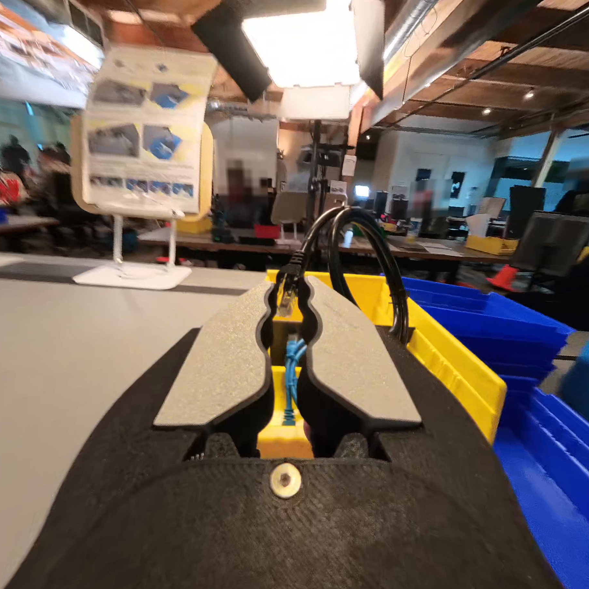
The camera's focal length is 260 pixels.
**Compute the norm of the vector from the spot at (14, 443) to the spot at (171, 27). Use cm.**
633.9 centimeters.

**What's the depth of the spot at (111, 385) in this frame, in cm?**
31.3 centimeters.

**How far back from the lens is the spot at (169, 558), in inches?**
1.6 inches.

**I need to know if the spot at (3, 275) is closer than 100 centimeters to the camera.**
Yep.

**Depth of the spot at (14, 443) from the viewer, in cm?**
23.6 centimeters.

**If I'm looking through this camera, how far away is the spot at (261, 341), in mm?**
90 millimeters.

